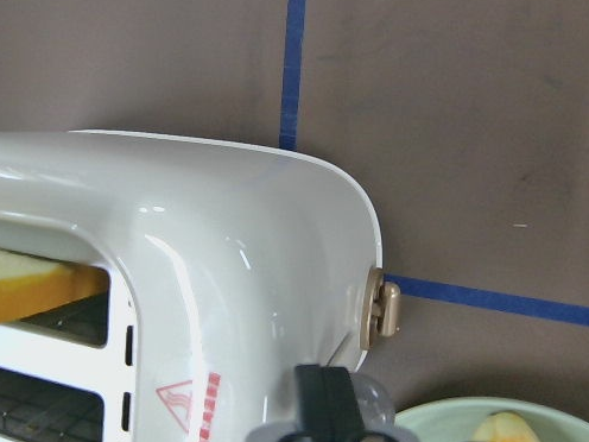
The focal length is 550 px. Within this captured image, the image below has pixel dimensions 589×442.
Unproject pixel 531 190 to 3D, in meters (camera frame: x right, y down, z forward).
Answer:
(0.118, -0.015, 0.276)

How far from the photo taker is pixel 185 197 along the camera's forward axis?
16.1cm

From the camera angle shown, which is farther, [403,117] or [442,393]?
[442,393]

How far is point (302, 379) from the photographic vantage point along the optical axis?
15.0 cm

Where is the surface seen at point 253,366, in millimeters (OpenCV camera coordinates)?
(-11, 41, 155)

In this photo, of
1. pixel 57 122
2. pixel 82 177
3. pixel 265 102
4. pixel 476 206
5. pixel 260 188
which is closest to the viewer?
pixel 82 177

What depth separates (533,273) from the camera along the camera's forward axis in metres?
0.284

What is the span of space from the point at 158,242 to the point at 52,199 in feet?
0.126

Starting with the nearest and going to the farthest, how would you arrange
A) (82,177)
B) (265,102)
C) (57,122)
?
1. (82,177)
2. (265,102)
3. (57,122)

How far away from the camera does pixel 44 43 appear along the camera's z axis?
34.2 cm

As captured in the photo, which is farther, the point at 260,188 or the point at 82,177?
the point at 260,188

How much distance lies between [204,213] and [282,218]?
1.32 inches

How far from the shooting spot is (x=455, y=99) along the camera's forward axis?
27.7 cm

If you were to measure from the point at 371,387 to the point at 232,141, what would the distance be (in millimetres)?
186

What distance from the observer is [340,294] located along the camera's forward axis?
0.732 feet

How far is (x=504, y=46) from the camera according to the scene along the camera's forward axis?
265 millimetres

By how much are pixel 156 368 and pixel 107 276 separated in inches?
1.80

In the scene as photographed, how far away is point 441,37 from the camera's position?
27.2cm

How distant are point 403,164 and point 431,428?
0.145m

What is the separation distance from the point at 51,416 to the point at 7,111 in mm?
235

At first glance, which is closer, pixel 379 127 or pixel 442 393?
pixel 379 127

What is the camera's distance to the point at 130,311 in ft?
0.555

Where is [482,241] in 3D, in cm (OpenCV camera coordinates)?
(9.8, 1.1, 28.8)
